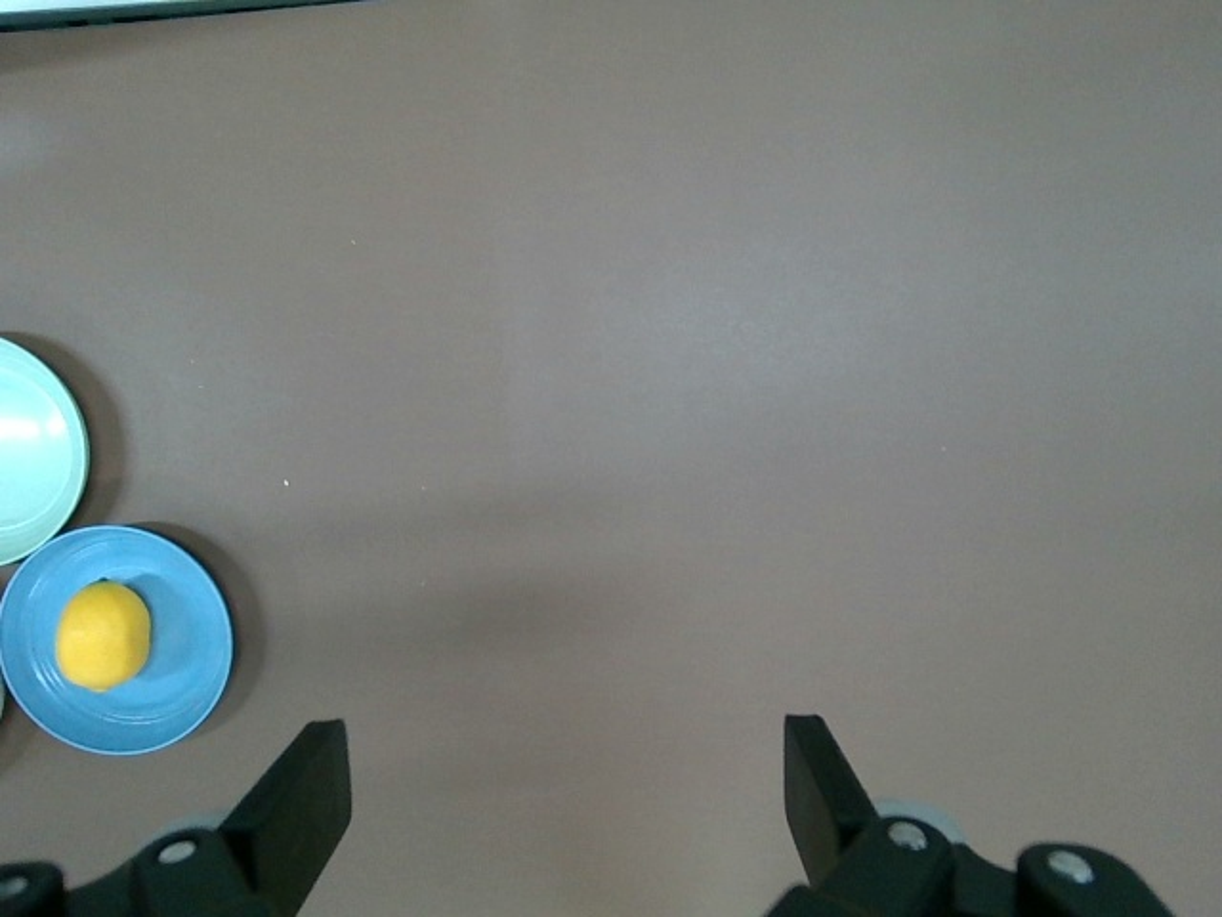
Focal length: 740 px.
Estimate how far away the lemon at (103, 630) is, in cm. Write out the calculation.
Physical span ~ 8.7 cm
Edges: (103, 581), (103, 690)
Apparent span = 690 - 581 = 109 px
Depth = focal length * physical span / apparent span = 740 * 8.7 / 109 = 59.1 cm
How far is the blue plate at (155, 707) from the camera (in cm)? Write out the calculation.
Physical span ~ 19.5 cm
Edges: (116, 526), (116, 753)
Apparent span = 753 - 526 = 227 px
Depth = focal length * physical span / apparent span = 740 * 19.5 / 227 = 63.6 cm
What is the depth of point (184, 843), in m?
0.105
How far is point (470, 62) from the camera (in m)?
0.599
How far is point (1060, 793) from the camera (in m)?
0.644
